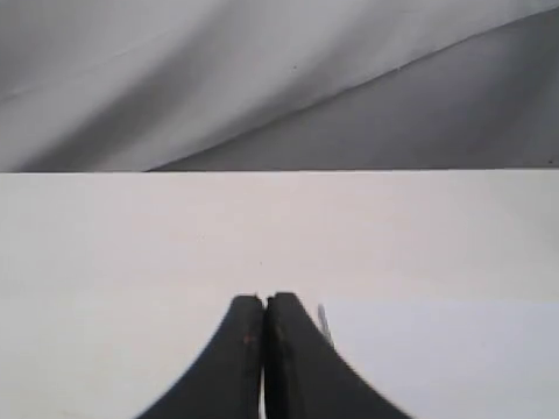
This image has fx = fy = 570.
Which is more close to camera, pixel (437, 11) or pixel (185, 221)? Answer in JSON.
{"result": "pixel (185, 221)"}
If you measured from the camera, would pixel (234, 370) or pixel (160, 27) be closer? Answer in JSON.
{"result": "pixel (234, 370)"}
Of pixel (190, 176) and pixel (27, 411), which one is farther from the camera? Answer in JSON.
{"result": "pixel (190, 176)"}
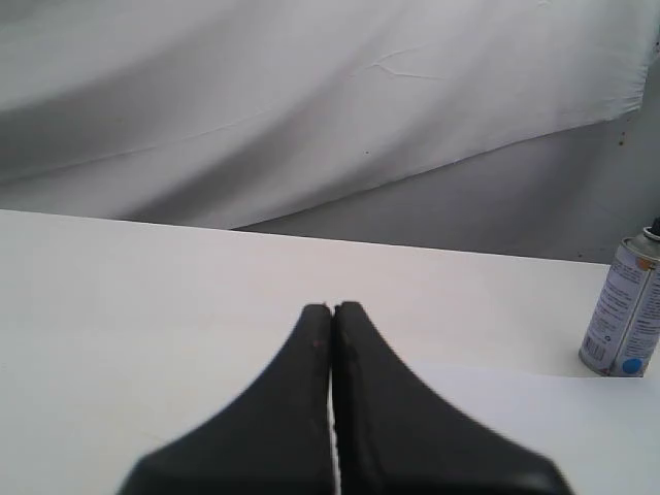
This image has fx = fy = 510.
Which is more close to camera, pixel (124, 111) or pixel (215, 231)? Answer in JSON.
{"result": "pixel (215, 231)"}
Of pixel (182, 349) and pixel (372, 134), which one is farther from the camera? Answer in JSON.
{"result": "pixel (372, 134)"}
